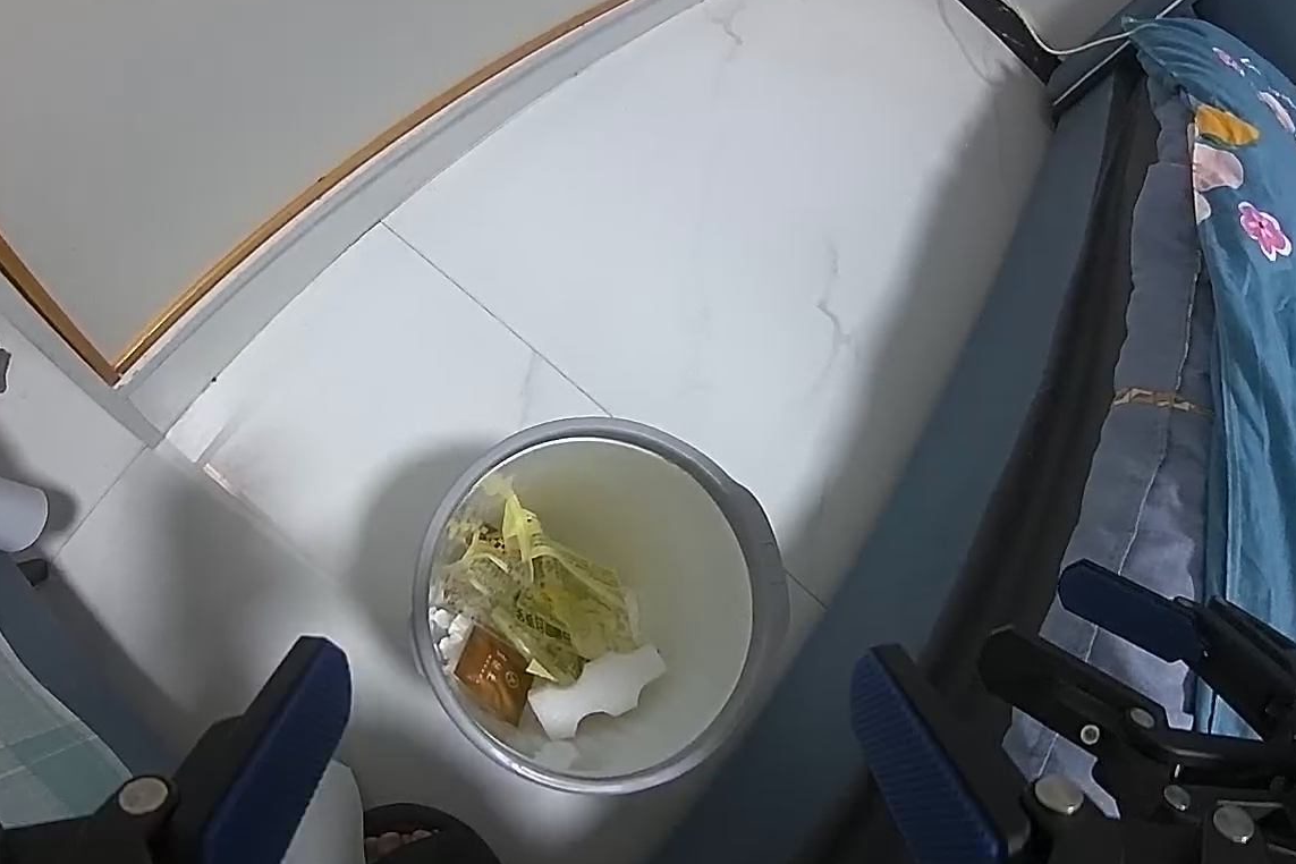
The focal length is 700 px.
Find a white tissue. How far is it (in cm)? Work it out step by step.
Pixel: (610, 680)
Endpoints: (536, 718), (662, 660)
Span in pixels = √((662 − 536)² + (718 − 660)²) = 139 px
Real span ≈ 8.7 cm
Depth = focal length × real span ÷ span in pixels = 700 × 8.7 ÷ 139 = 43.8 cm
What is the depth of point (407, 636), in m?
0.52
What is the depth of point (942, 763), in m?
0.08
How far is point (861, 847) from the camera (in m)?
0.33
